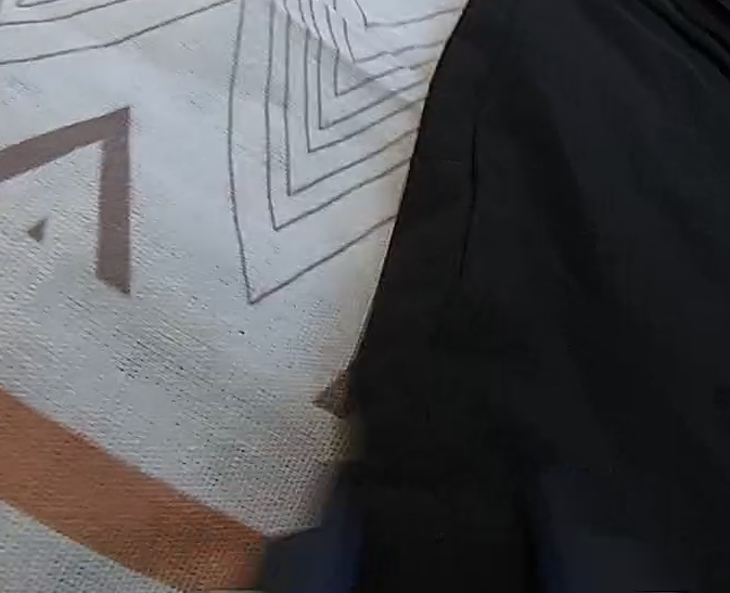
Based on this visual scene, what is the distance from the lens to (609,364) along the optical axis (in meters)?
0.147

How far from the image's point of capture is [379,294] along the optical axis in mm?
134

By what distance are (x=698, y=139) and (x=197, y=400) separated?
230 millimetres

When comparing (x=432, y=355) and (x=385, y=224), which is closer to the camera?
(x=432, y=355)

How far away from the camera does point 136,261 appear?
0.121 m

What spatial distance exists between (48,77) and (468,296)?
10.2cm

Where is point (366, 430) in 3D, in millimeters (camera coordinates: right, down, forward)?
(0, 23, 116)

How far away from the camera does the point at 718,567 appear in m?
0.134

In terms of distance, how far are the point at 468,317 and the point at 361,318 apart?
2.4 centimetres

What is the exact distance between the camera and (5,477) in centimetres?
9.4

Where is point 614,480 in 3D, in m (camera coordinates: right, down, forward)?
(0.053, 0.040, 0.132)

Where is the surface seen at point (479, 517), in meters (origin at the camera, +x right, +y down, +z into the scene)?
(0.020, 0.039, 0.113)

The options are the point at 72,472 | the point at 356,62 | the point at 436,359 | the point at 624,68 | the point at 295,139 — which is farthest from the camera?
the point at 624,68

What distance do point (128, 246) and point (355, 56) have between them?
0.096 meters

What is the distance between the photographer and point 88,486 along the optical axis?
0.330ft

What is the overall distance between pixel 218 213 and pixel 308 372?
0.125 ft

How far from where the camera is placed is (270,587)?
84 mm

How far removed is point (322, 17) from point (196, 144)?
0.229ft

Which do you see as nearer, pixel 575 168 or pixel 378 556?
pixel 378 556

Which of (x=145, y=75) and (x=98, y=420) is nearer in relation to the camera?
(x=98, y=420)

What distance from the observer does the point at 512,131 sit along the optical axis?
180 millimetres

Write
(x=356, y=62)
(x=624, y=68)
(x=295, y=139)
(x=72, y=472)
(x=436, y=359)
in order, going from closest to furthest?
(x=72, y=472) → (x=436, y=359) → (x=295, y=139) → (x=356, y=62) → (x=624, y=68)

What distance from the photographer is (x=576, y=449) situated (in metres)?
0.131
